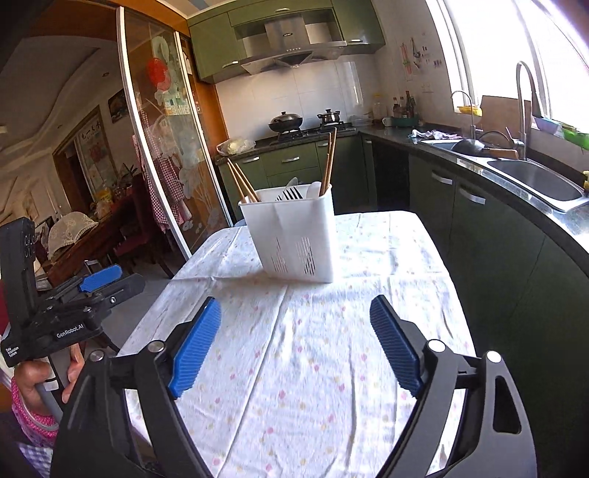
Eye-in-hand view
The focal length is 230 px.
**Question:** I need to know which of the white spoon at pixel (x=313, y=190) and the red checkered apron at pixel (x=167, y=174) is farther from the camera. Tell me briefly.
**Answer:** The more distant is the red checkered apron.

